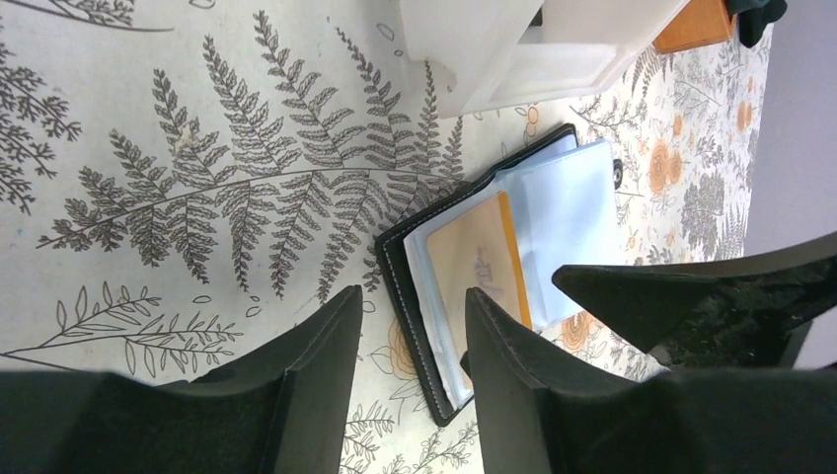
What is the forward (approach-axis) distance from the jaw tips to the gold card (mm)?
40 millimetres.
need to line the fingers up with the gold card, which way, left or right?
Right.
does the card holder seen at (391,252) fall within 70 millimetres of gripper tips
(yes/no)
Yes.
